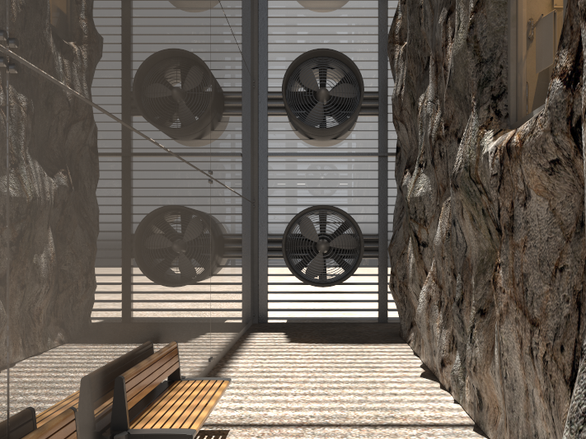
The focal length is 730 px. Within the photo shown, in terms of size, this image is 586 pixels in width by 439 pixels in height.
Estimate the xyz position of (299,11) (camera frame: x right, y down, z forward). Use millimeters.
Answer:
(148, -4470, 15882)

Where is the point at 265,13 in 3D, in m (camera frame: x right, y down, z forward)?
(-0.57, -4.38, 15.77)

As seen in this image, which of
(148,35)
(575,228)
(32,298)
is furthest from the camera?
(148,35)

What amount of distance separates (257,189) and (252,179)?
413mm

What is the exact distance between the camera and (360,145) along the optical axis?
619 inches

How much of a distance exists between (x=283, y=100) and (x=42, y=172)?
35.4ft

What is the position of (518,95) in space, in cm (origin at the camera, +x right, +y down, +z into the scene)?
(182, -100, 589)

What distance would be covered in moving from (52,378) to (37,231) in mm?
803

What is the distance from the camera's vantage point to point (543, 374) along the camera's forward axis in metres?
4.53

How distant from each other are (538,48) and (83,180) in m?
3.62

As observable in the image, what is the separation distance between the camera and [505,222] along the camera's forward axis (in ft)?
16.9

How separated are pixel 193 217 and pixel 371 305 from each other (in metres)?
8.13

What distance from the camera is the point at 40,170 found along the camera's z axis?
12.4ft

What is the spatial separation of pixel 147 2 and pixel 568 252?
3.90m

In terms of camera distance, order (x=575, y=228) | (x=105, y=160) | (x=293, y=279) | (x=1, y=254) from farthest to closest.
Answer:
(x=293, y=279) > (x=105, y=160) > (x=575, y=228) > (x=1, y=254)

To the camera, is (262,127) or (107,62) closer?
(107,62)

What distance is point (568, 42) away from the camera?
169 inches

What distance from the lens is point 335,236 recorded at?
1530 cm

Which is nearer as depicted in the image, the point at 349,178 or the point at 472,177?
the point at 472,177

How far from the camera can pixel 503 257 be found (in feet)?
17.0

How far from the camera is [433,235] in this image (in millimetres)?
9502

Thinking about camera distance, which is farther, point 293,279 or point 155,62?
point 293,279

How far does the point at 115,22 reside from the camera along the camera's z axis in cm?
518
